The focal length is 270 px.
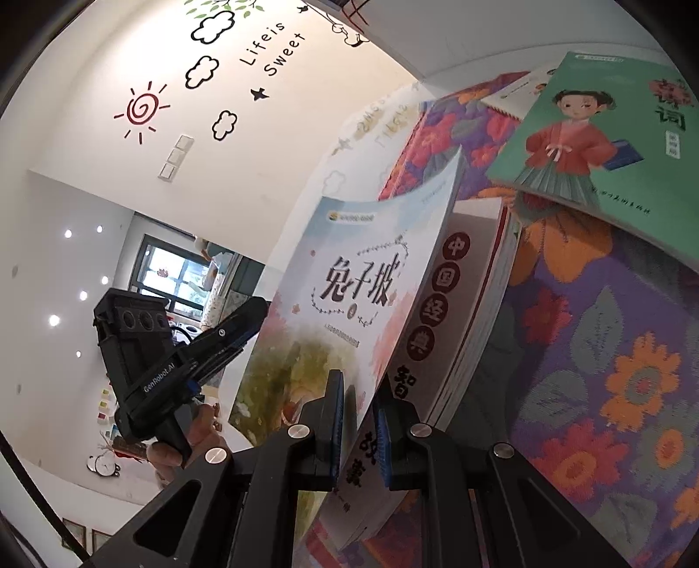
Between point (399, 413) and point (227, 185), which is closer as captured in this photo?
point (399, 413)

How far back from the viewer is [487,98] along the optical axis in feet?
0.549

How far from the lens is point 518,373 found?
0.354ft

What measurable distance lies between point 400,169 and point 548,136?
0.161 m

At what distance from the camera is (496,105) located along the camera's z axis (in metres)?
0.156

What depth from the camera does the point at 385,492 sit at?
114mm

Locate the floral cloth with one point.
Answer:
(611, 350)

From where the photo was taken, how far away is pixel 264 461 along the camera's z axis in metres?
0.062

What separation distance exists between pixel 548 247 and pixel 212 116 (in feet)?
5.023

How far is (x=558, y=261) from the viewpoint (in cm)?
10.5

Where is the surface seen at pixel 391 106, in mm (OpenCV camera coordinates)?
(67, -345, 361)

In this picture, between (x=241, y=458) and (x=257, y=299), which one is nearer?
(x=241, y=458)

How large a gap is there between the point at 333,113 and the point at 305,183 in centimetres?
48.1

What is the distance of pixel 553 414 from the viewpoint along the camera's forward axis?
0.087 meters

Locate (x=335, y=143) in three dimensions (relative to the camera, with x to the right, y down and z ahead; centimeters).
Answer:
(-3.6, -36.6, 51.3)

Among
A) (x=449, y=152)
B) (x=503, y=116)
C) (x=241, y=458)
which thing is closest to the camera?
(x=241, y=458)

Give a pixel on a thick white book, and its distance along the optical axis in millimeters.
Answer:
(462, 306), 116 millimeters

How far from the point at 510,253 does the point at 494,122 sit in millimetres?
134

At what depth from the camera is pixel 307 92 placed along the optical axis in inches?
45.33
